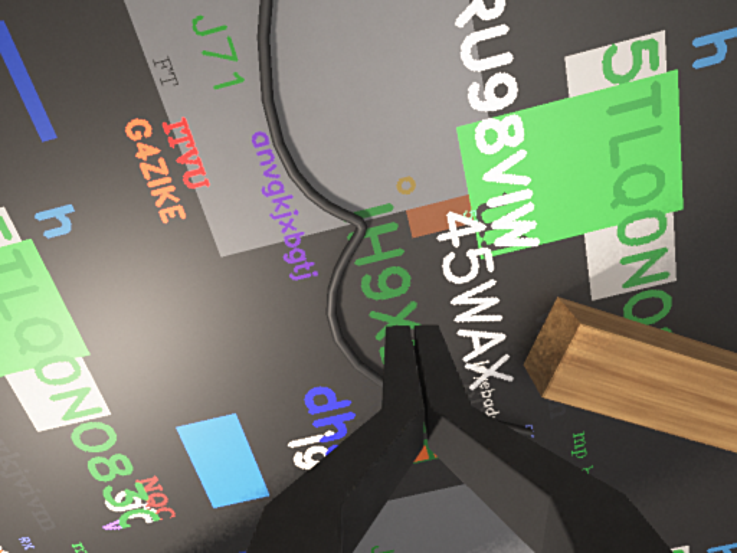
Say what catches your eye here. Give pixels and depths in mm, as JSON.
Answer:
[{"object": "block", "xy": [636, 373], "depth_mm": 221}]

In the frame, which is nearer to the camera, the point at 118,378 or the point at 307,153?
the point at 307,153

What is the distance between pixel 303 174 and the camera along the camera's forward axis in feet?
0.706

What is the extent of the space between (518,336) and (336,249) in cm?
9.1

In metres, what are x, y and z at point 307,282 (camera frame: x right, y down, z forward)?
(-0.026, 0.003, 0.232)

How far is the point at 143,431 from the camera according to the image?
0.845 feet

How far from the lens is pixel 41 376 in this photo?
245 mm

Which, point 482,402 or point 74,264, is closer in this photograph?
point 74,264

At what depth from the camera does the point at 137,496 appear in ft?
0.892

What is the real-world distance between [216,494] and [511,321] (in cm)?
16.8

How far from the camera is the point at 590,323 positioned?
217 mm

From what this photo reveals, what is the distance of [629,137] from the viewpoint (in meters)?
0.213

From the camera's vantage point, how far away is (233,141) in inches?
8.26

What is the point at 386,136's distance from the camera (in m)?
0.211

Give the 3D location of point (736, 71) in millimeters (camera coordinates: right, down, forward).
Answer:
(138, -77, 205)

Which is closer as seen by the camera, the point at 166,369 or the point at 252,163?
the point at 252,163

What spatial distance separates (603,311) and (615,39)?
11.0 cm

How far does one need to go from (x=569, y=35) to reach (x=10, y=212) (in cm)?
22.6
